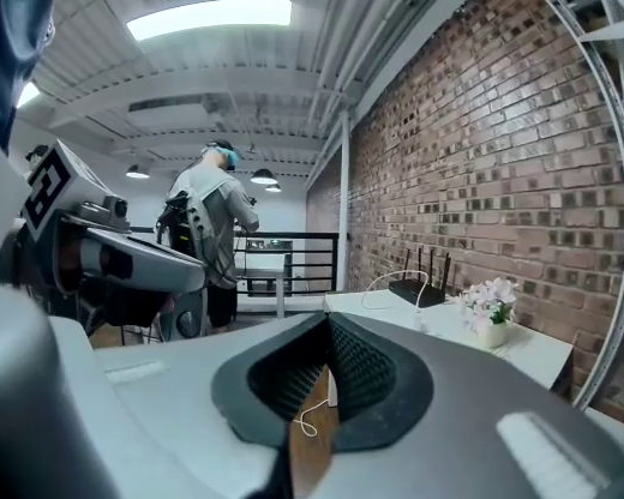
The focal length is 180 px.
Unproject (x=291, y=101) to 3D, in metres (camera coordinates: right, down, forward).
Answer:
(-0.366, -2.156, 2.132)

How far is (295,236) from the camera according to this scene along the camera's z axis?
2113 millimetres

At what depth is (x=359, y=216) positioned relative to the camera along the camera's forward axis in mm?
1910

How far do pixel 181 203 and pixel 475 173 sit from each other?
130.1cm

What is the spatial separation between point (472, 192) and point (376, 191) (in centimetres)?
95.8

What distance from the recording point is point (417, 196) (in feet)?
3.168

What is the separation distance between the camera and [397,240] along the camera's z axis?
47.71 inches

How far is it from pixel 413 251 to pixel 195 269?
116.6 cm

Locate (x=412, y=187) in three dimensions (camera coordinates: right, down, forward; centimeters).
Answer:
(64.4, -39.1, 100.3)

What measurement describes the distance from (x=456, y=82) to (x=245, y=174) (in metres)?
4.958

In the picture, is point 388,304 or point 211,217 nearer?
point 388,304

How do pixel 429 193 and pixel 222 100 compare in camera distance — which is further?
pixel 222 100

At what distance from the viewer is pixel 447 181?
722 mm

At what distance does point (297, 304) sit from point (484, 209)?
182.9 cm

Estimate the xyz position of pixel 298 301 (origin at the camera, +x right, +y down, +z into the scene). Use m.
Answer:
(-0.159, 0.586, 2.012)

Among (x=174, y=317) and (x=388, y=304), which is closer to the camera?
(x=388, y=304)

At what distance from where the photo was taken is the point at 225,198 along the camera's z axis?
0.845 m

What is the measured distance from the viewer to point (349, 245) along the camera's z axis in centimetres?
221.4

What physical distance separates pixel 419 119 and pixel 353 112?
1370 mm

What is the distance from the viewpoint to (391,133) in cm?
115.1

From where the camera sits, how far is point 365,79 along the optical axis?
154.3 cm

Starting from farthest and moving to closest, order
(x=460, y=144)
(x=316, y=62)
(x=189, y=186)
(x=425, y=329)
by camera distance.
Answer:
(x=316, y=62), (x=189, y=186), (x=460, y=144), (x=425, y=329)

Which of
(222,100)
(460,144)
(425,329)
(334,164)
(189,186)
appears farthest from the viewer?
(334,164)
